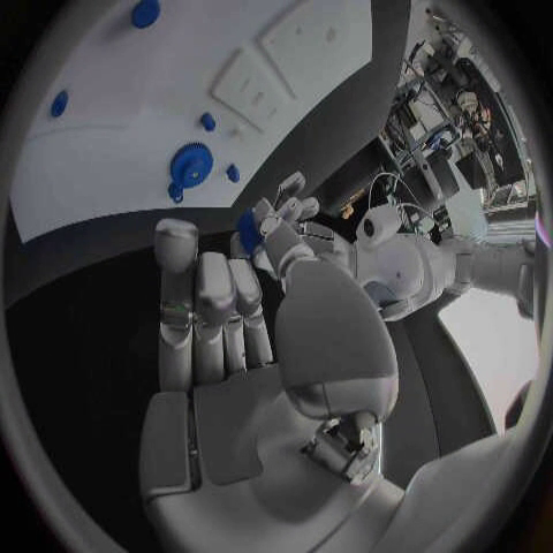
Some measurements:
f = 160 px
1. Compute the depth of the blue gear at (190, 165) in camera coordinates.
Approximately 6.3 inches.
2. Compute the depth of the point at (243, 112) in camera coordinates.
Approximately 5.9 inches.
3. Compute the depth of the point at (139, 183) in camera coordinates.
Approximately 5.5 inches.
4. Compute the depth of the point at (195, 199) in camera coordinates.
Approximately 9.7 inches.
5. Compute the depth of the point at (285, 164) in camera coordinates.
Approximately 13.1 inches.
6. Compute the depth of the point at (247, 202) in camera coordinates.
Approximately 15.3 inches.
